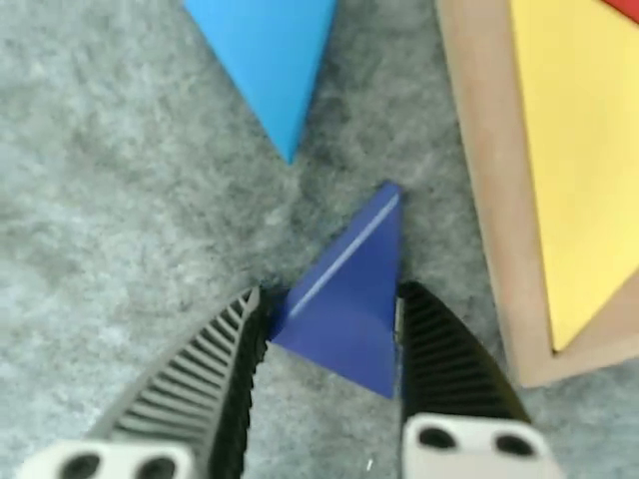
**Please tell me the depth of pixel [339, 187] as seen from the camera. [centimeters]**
~10.1 cm

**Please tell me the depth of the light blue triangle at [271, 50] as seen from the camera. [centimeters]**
~7.9 cm

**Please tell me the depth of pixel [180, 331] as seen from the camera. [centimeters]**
~11.9 cm

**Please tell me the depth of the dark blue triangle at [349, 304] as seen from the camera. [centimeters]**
~10.7 cm

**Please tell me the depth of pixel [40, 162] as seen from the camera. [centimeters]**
~9.5 cm

